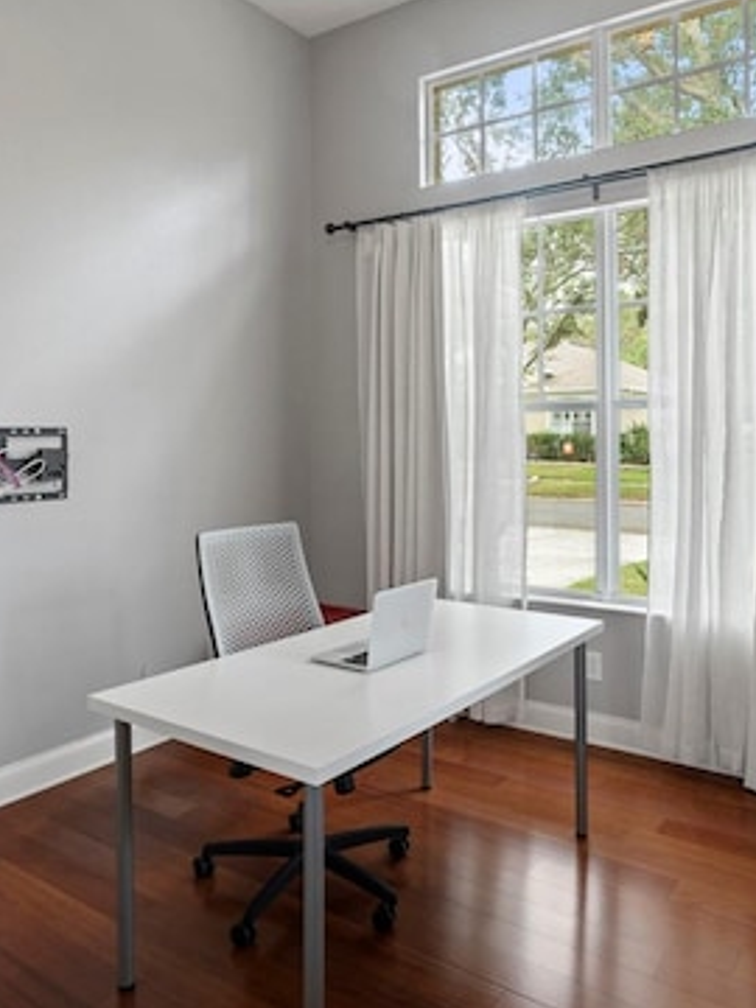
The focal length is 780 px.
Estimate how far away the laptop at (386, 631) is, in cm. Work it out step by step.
Edge pixels: (313, 658), (434, 610)
Physical size ≈ 34.8 cm
Size in the image = √((434 − 313)² + (658 − 610)²) = 130 px
Distance from the camera = focal length × physical size ÷ size in the image = 780 × 34.8 ÷ 130 = 208.8 cm
